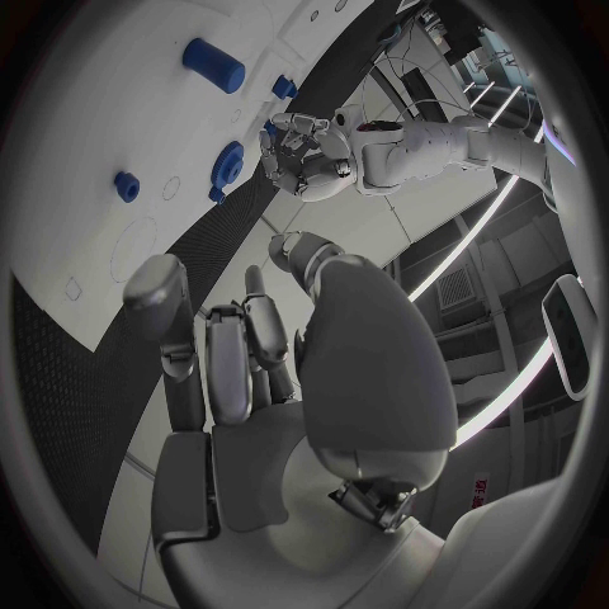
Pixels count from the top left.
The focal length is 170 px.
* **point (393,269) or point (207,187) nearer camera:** Point (207,187)
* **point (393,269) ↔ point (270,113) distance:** 3.83 meters
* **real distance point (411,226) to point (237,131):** 1.79 meters
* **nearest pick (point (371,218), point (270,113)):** Point (270,113)
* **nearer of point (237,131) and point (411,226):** Point (237,131)
